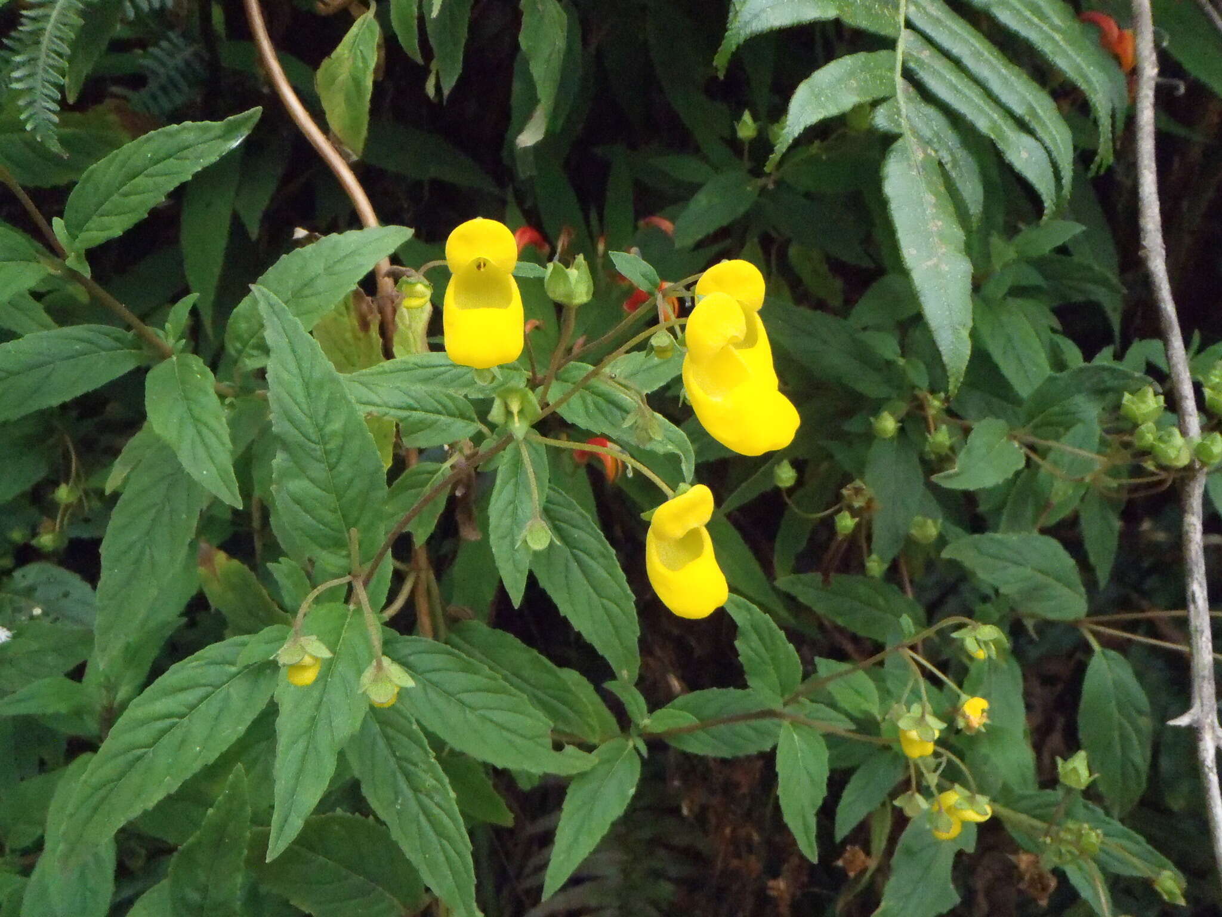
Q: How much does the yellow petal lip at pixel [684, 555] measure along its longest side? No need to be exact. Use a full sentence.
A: In the real world, the longest dimension of the yellow petal lip at pixel [684, 555] is about 1 in.
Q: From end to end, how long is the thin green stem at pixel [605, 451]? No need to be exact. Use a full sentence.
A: From one end to the other, the thin green stem at pixel [605, 451] is roughly 1 in.
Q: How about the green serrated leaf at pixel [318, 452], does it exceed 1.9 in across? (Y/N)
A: N
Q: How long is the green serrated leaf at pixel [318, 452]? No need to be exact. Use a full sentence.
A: The true length of the green serrated leaf at pixel [318, 452], not its pixel size, is 2 in.
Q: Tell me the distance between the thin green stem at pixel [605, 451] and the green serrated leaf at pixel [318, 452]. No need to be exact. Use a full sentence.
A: Between the thin green stem at pixel [605, 451] and the green serrated leaf at pixel [318, 452], the distance is 2 in.
